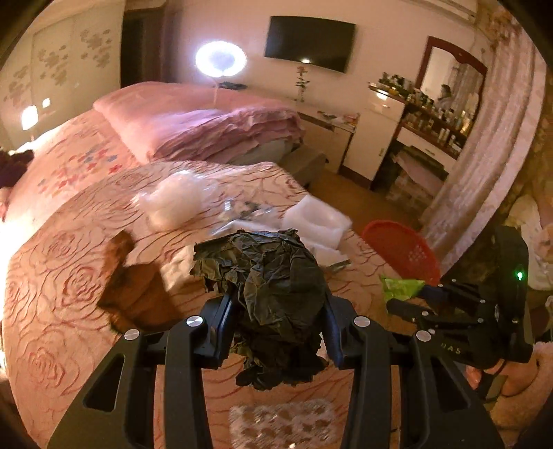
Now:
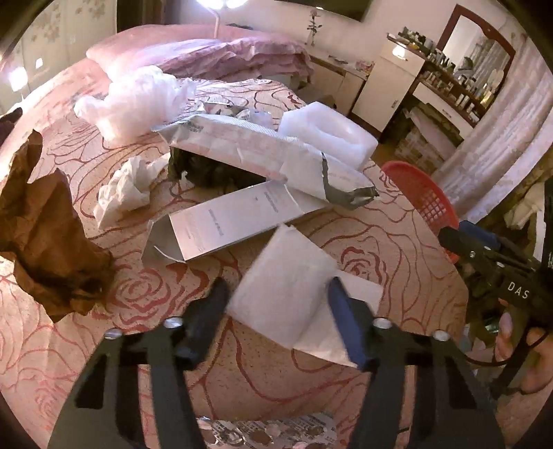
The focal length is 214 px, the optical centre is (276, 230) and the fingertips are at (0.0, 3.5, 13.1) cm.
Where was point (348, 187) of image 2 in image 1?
[329, 263]
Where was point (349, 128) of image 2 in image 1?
[331, 215]
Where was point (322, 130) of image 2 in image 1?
[311, 222]
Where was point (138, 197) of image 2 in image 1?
[197, 275]
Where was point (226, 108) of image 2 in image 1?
[244, 205]
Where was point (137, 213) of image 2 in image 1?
[194, 284]
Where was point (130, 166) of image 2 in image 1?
[188, 253]
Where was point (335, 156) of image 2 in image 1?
[320, 243]
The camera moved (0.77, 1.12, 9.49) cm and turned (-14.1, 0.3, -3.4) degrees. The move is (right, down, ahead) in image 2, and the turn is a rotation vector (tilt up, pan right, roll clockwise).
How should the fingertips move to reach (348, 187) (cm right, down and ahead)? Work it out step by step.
Same point in image 1: (329, 263)
Lens distortion: too large to triangulate
Depth: about 12.8 cm
Right of the camera: about 4.6 cm
Down from the camera: about -2.7 cm
Offset = (right, down, depth) - fingertips = (4.6, -2.7, 12.8) - (0.0, 3.5, 13.1) = (4.6, -6.2, -0.3) cm
Would the fingertips close on that exact spot? no
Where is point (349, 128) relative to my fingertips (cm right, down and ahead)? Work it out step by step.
Same point in image 1: (331, 215)
Lens distortion: too large to triangulate
Depth: about 17.6 cm
Right of the camera: about 6.9 cm
Down from the camera: about -9.6 cm
Offset = (right, down, depth) - fingertips = (6.9, -9.6, 17.6) - (0.0, 3.5, 13.1) = (6.9, -13.1, 4.5) cm
Would the fingertips close on that exact spot? no
